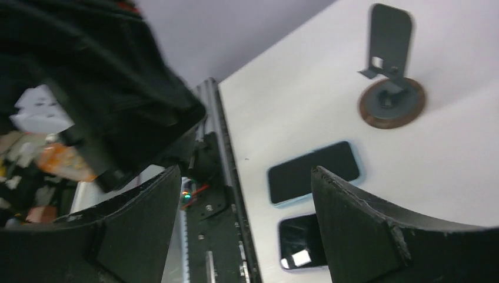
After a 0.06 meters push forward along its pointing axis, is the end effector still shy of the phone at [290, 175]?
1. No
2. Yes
2
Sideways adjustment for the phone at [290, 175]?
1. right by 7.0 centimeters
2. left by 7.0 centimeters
1
